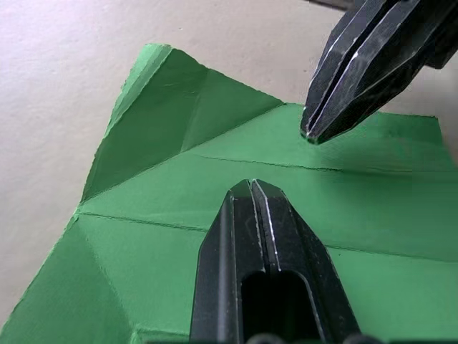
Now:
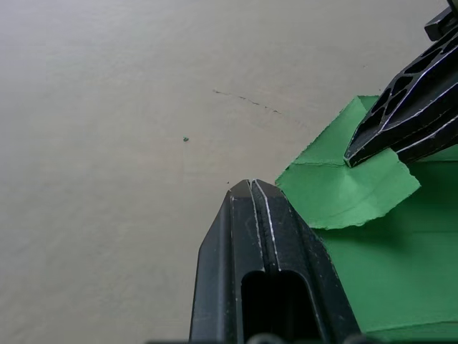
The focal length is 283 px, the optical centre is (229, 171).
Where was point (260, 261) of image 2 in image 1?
on the gripper
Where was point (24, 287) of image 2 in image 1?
out of view
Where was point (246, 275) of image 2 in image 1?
on the gripper
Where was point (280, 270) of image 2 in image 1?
on the gripper
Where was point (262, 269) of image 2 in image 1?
on the gripper
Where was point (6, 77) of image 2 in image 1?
out of view
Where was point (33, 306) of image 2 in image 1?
out of view
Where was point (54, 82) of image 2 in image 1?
out of view
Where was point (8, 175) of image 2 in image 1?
out of view
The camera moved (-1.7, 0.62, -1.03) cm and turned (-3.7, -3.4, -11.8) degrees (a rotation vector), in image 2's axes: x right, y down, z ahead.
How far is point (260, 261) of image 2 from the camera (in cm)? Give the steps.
Match in image 1: it moves with the camera, so can't triangulate
Estimated depth: about 5.9 cm
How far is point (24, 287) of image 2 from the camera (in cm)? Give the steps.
Match in image 1: out of view, so can't triangulate
Estimated depth: about 7.8 cm
